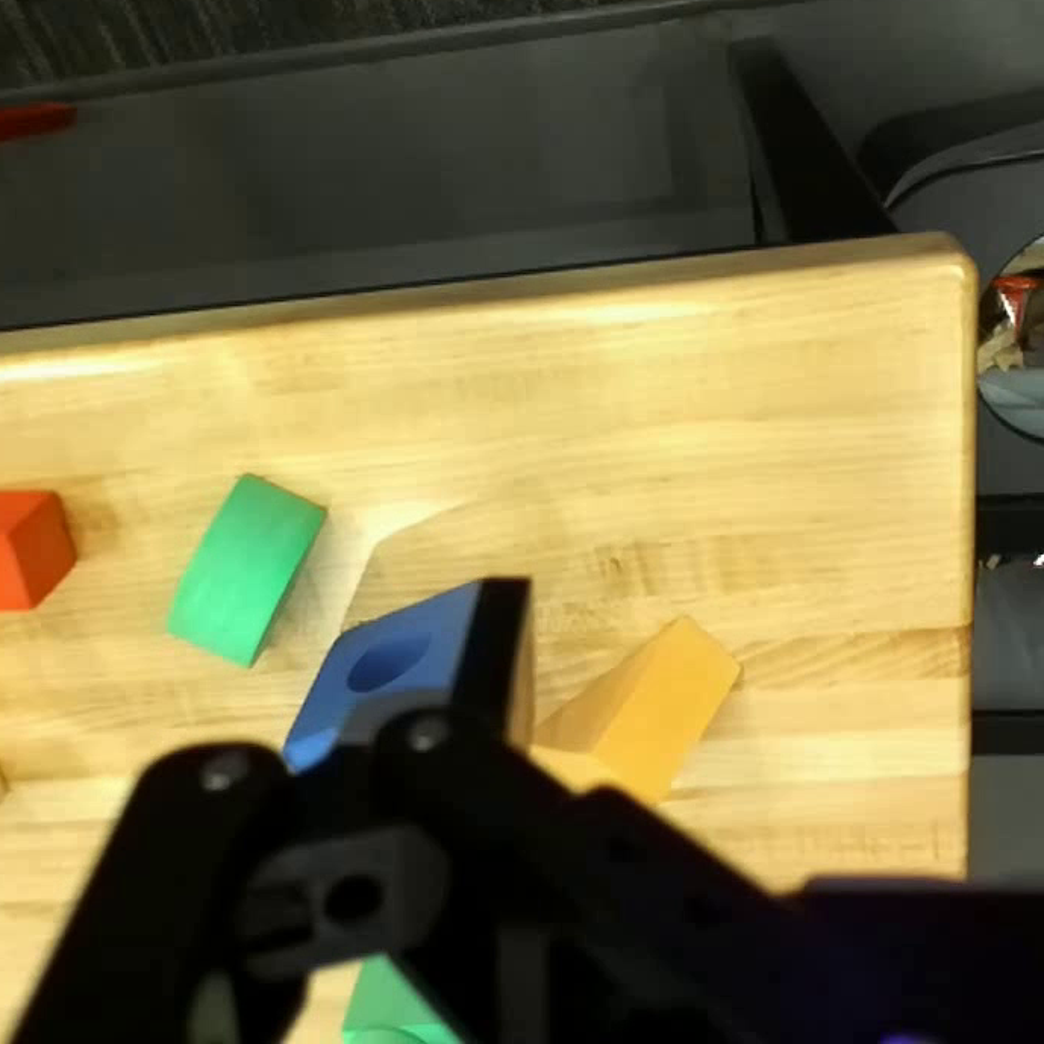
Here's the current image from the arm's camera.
Query: To pick up the green half-round block, how wide is it across? Use mm.
Result: I'd estimate 38 mm.
Query: how long is the thing, the green half-round block
Use mm.
Result: About 71 mm, I think.
Query: How far is the yellow wedge at (665, 711) away from the green half-round block at (247, 567)? Use mm.
Result: About 175 mm, straight-line.
Query: Camera distance of the green half-round block? Use mm.
Result: 430 mm or so.
